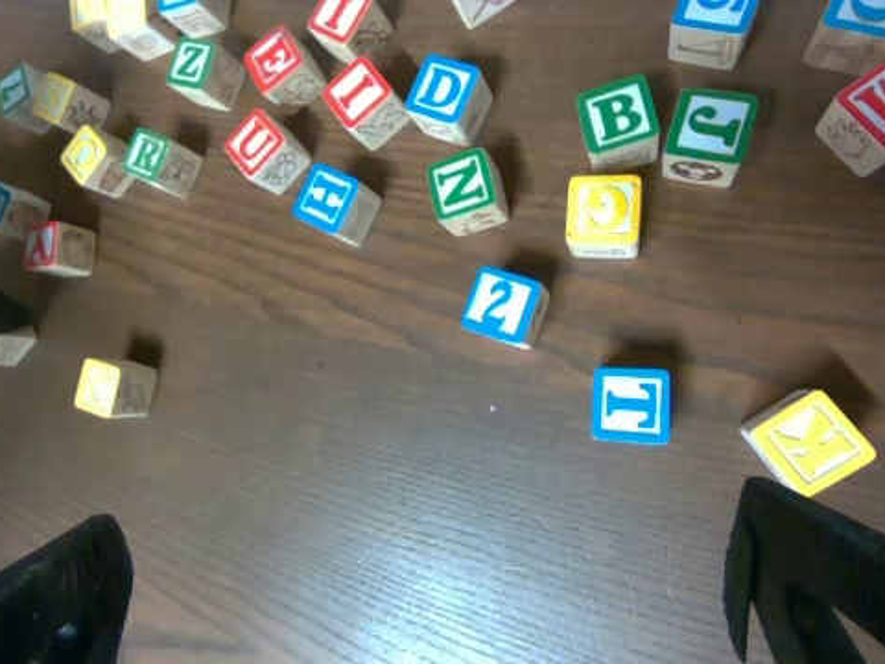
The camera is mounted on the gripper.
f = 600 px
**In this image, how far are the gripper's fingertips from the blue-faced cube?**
6.9 in in a straight line.

